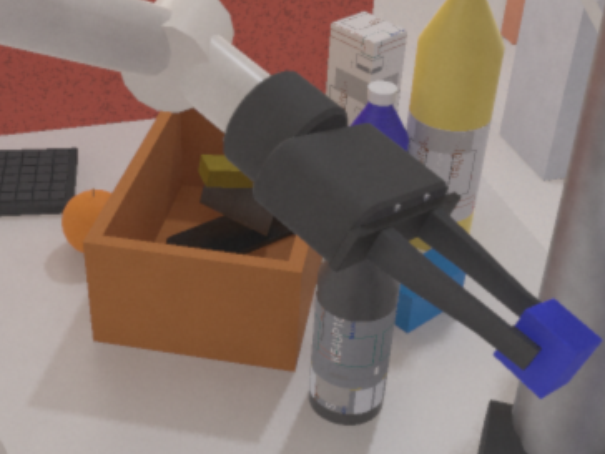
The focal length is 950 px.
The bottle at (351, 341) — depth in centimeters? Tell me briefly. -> The camera is 79 centimeters from the bottle at (351, 341).
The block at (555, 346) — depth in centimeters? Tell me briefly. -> The camera is 46 centimeters from the block at (555, 346).
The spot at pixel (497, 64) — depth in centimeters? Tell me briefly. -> The camera is 96 centimeters from the spot at pixel (497, 64).
